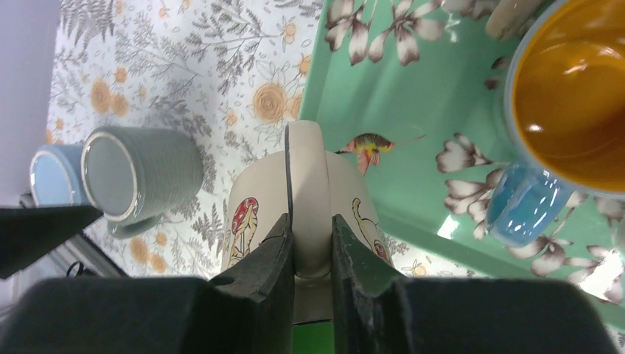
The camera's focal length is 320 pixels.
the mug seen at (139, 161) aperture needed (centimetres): 12.0
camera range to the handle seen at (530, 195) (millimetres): 144
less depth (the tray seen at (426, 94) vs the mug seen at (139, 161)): tray
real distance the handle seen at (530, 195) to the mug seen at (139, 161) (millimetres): 307
